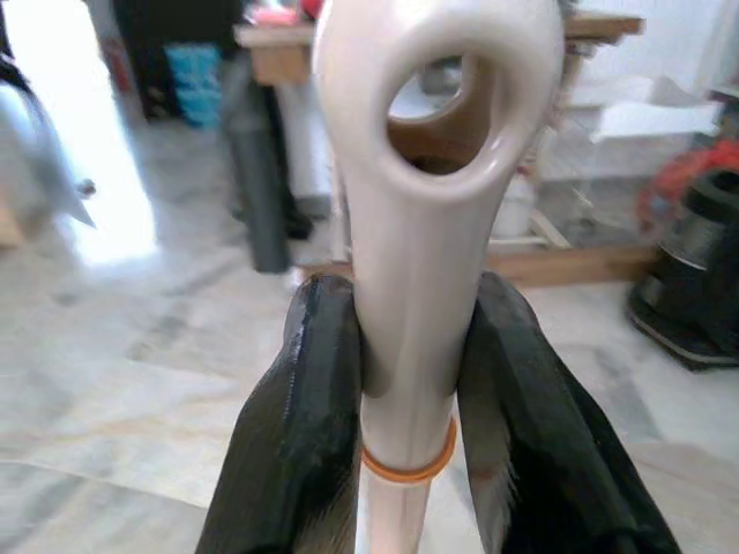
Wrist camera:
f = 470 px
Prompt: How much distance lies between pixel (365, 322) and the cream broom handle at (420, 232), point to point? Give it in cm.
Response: 2.3 centimetres

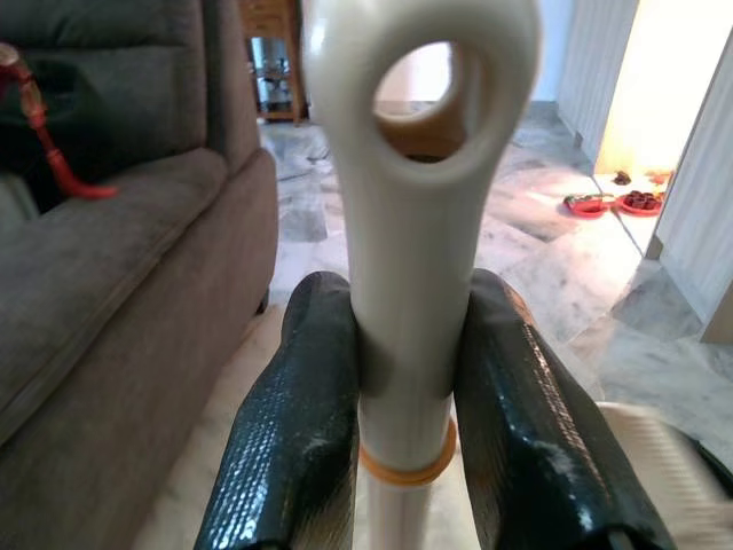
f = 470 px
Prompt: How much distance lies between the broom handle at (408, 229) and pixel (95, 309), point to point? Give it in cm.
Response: 58.7 centimetres

